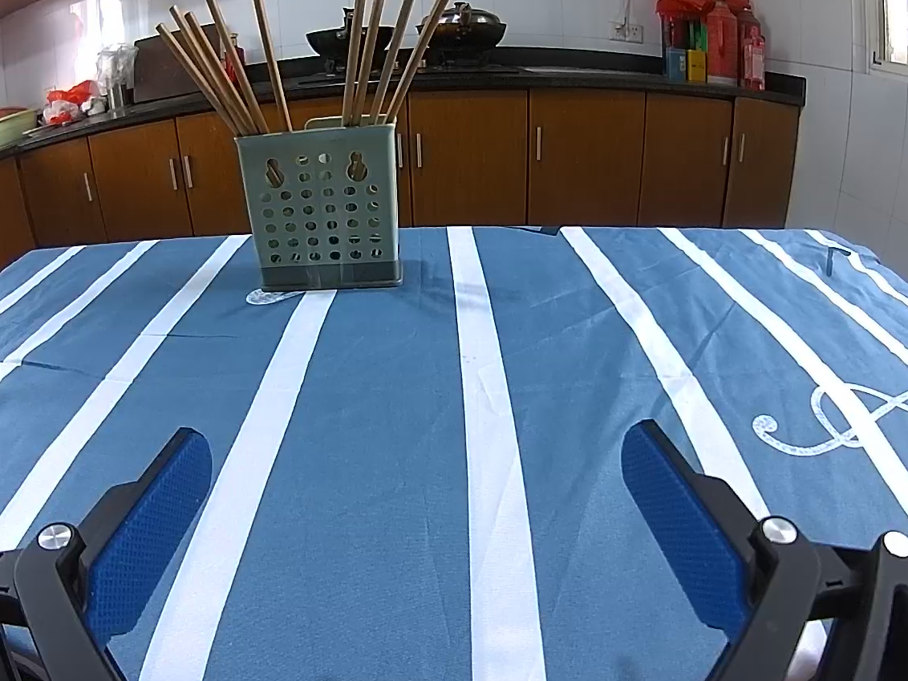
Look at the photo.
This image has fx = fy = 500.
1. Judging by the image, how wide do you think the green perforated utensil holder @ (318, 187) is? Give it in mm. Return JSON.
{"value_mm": 127}
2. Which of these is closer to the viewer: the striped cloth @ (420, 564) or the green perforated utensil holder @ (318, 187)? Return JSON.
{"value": "striped cloth"}
